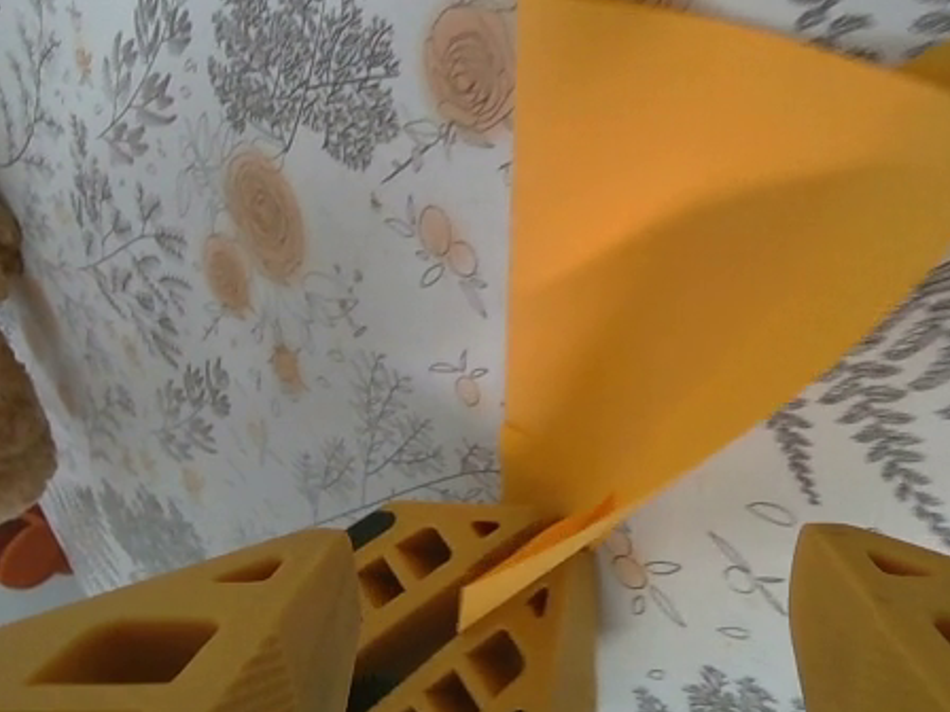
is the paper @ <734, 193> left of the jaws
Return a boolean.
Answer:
false
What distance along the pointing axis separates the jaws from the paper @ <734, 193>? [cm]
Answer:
~6.3 cm
